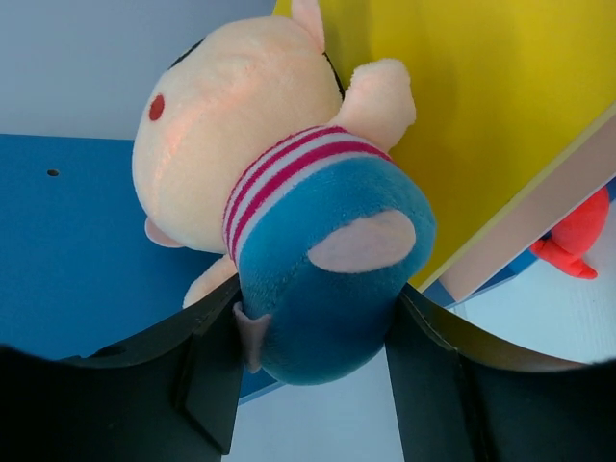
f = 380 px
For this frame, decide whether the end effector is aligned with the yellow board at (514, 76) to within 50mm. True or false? false
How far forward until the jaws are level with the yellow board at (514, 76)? approximately 2.2in
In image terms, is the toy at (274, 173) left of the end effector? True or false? true
